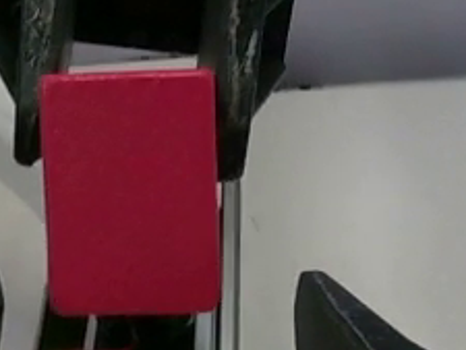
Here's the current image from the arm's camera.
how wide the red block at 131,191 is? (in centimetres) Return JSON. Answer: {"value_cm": 3}
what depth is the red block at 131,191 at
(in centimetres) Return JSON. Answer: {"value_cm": 14}
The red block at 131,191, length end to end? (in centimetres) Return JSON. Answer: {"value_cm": 4}
